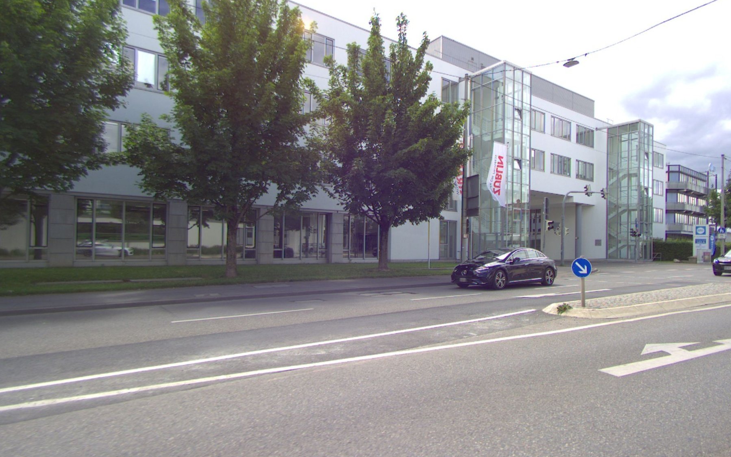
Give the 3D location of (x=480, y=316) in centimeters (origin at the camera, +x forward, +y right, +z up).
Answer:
(824, 238, -175)

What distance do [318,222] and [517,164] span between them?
15.6m

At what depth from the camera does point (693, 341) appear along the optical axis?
6.13 metres

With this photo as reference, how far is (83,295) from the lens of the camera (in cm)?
1116

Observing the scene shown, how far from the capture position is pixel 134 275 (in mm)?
15439

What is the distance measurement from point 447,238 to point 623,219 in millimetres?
22782

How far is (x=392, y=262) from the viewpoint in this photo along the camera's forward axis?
2536cm

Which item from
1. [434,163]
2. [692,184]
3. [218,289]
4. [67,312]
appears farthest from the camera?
[692,184]

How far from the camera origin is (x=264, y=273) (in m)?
17.0

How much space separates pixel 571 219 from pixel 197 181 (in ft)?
147

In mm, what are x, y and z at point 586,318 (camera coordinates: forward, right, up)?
(7806, 4340, -1702)

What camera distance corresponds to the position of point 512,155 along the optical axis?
29.9 meters

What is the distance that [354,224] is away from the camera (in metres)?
33.3

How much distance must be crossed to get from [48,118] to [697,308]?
17.3 metres

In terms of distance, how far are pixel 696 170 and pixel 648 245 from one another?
4654 centimetres

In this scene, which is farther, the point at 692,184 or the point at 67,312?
the point at 692,184

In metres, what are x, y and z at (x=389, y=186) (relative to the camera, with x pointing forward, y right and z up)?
(18.39, 1.10, 1.82)

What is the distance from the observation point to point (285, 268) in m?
19.4

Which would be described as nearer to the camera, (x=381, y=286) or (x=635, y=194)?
(x=381, y=286)

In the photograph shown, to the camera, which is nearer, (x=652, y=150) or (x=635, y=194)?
(x=635, y=194)

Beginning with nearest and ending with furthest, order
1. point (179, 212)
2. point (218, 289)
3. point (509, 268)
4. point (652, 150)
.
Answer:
1. point (218, 289)
2. point (509, 268)
3. point (179, 212)
4. point (652, 150)

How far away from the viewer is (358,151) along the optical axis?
19.3 metres

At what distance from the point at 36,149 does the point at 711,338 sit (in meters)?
16.4
